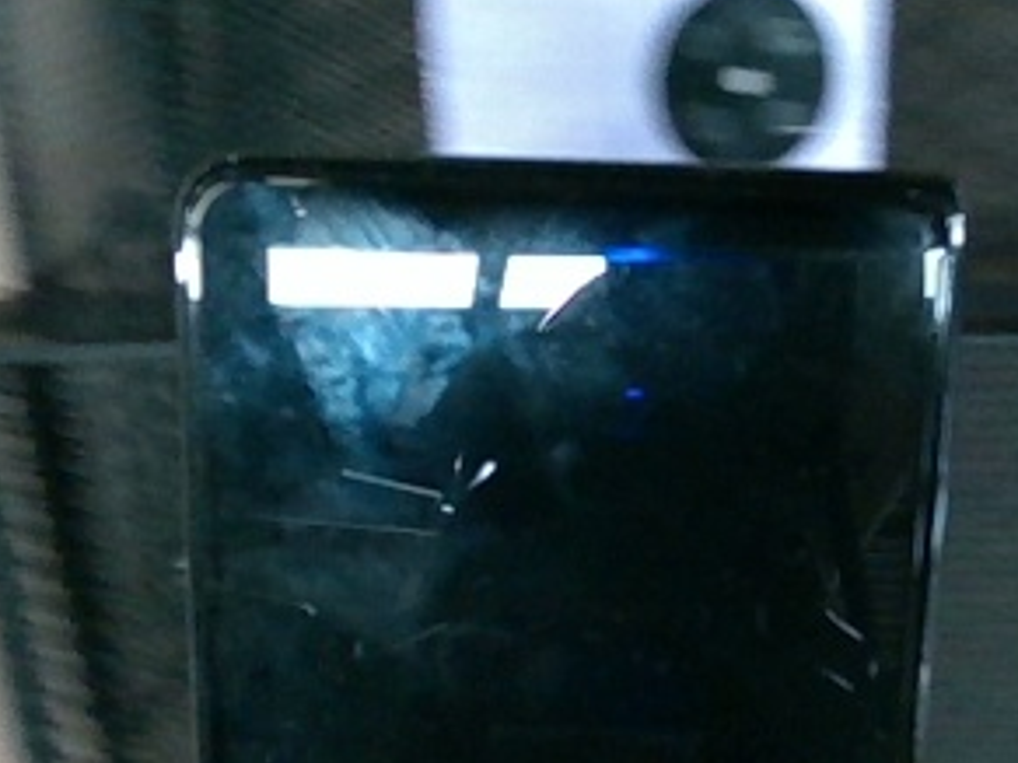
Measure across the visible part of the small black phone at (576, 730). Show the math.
Physical span ~ 6.8 cm
Edge pixels: (205, 726), (912, 734)
Span in the image = sqrt((912 - 205)**2 + (734 - 726)**2) = 707 px
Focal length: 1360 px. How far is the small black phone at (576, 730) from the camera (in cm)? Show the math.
Depth = focal length * physical span / span in the image = 1360 * 6.8 / 707 = 13.1 cm
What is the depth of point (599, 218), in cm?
12.1
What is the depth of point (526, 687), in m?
0.129
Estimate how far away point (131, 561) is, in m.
0.212
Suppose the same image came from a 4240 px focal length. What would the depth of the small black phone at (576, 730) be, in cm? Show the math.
Depth = focal length * physical span / span in the image = 4240 * 6.8 / 707 = 40.8 cm
